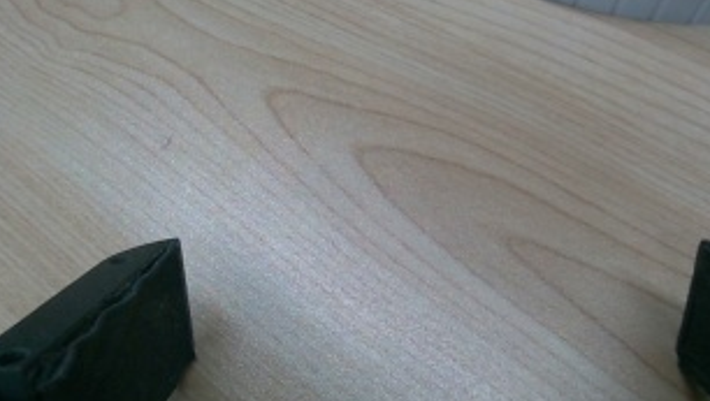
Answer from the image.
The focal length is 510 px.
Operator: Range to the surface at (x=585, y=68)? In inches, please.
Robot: 4.9 inches
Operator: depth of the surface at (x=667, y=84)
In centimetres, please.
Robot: 12.2 centimetres
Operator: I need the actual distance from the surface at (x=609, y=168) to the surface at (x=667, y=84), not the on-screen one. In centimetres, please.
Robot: 3.2 centimetres
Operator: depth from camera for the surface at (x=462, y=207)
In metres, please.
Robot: 0.109 metres
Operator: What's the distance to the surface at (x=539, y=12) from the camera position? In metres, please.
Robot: 0.136 metres
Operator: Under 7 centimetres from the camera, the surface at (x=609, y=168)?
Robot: nope
